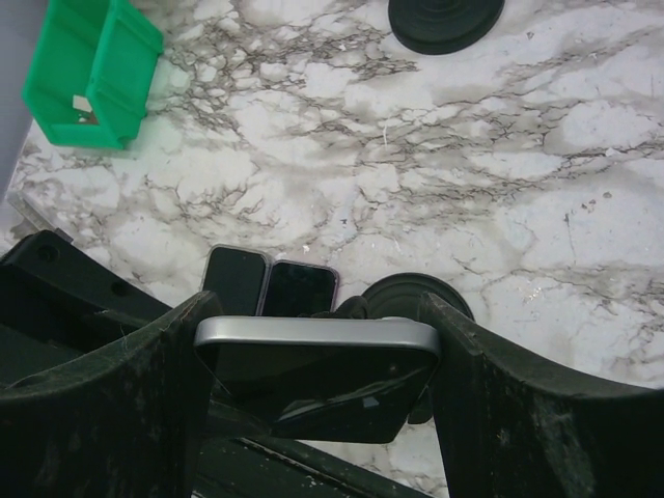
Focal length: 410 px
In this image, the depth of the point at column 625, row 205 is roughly 322 mm.
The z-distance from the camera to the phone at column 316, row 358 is 112 mm.
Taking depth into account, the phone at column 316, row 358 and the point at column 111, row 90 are 479 mm apart.
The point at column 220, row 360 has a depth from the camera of 116 mm.
